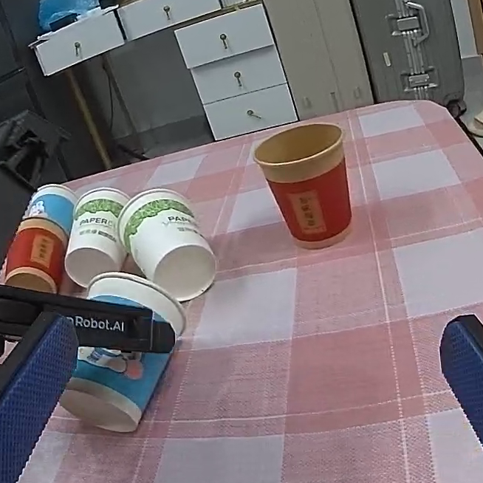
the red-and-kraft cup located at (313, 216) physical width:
5.9 centimeters
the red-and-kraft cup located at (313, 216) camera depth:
35.2 centimeters
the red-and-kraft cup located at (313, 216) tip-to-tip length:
10.3 centimeters
